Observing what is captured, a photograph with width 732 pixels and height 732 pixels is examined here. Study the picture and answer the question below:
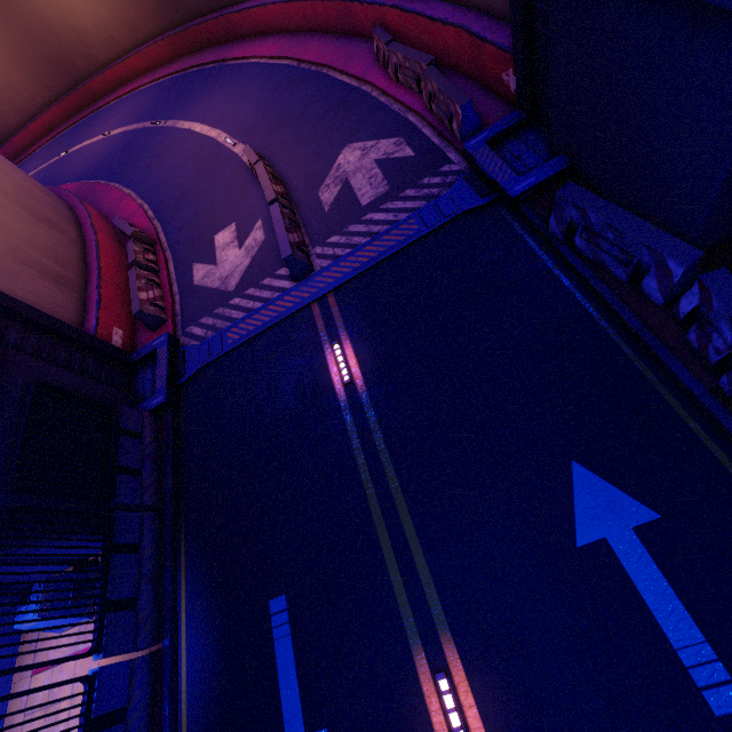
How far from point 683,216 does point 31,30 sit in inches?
1731

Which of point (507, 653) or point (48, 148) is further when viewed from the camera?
point (48, 148)

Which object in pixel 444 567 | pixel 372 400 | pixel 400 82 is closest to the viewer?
pixel 444 567

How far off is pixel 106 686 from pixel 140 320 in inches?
397

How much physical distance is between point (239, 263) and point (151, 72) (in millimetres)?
27097

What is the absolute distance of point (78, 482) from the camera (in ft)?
26.4

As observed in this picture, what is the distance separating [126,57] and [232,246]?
27.6 metres

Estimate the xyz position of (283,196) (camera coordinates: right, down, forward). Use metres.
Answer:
(-2.62, -5.38, 11.59)

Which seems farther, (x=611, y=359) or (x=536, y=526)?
(x=611, y=359)

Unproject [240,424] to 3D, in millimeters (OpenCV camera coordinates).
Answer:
(-3005, 1413, 8781)

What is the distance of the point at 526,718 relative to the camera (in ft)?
15.2

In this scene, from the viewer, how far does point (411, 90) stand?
11562mm

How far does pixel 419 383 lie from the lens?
7246 mm

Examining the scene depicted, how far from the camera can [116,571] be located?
23.1 ft

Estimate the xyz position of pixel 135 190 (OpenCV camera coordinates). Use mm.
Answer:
(-11708, -8919, 18594)

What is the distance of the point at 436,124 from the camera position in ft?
33.8

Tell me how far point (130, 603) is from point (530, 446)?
316 inches

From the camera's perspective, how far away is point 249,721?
5.95 meters

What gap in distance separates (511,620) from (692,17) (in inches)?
299

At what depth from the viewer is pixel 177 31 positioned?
77.8 ft

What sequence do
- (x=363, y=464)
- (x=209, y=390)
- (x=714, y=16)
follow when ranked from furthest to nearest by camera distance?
(x=209, y=390)
(x=363, y=464)
(x=714, y=16)

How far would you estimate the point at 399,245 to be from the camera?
8984 mm

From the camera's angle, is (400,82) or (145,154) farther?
(145,154)
